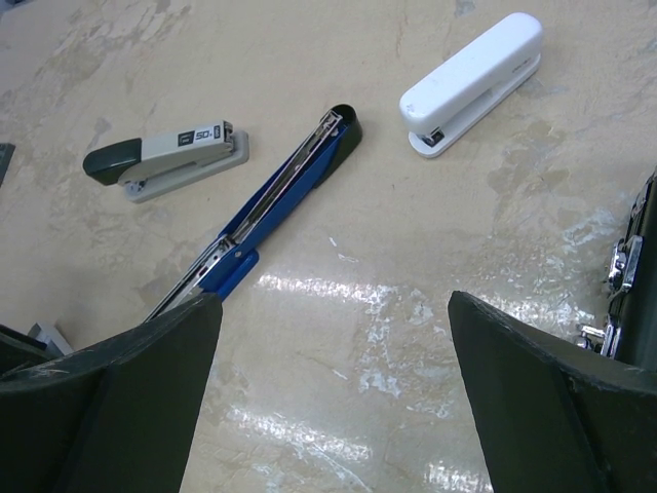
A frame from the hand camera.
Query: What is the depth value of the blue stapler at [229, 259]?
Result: 32 centimeters
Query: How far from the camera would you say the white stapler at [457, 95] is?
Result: 25 centimeters
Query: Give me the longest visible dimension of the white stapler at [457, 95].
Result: 11 centimeters
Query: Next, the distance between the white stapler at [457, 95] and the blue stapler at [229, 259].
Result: 21 centimeters
